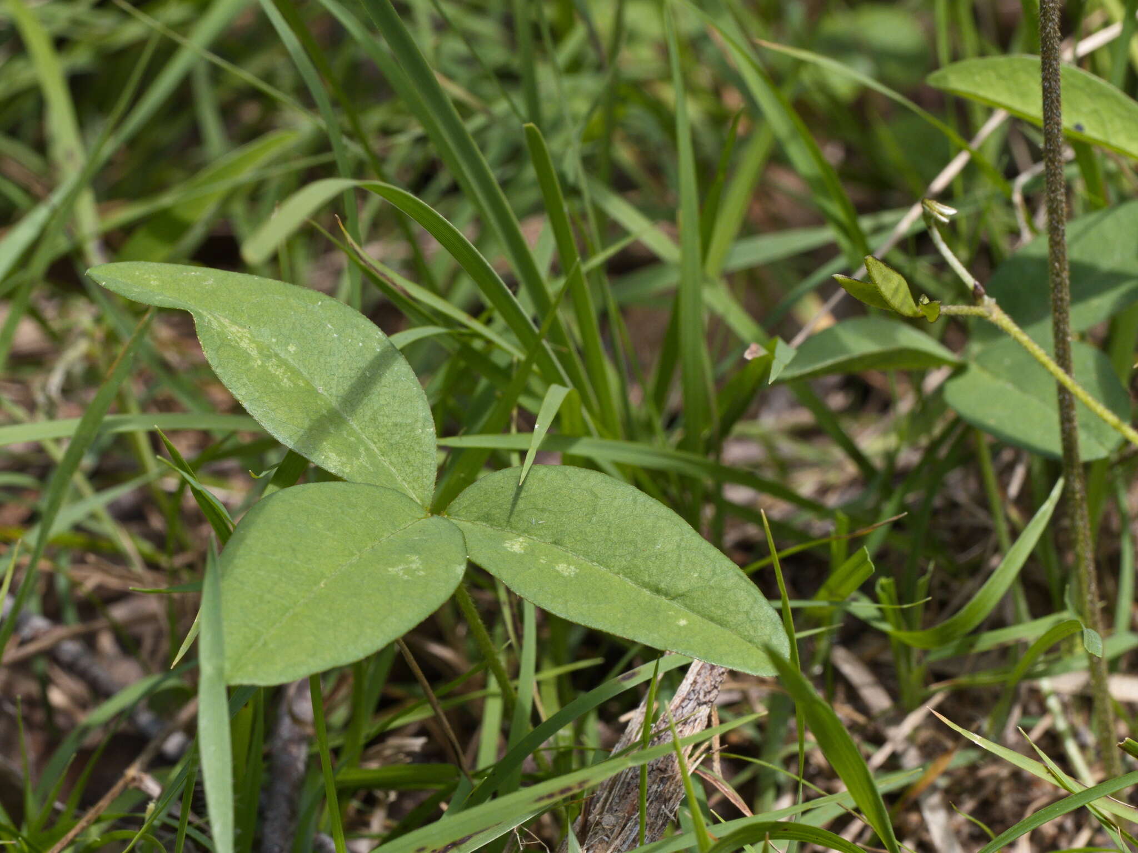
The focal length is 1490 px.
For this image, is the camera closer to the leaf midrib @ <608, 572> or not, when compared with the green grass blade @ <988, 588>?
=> yep
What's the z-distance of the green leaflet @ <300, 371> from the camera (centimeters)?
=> ~24.8 centimeters
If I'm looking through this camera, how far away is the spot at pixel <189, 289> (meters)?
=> ~0.248 meters
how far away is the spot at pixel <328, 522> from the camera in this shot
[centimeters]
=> ~22.7 centimeters
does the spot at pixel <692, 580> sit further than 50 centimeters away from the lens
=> nope
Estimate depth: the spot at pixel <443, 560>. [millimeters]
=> ~226 millimeters
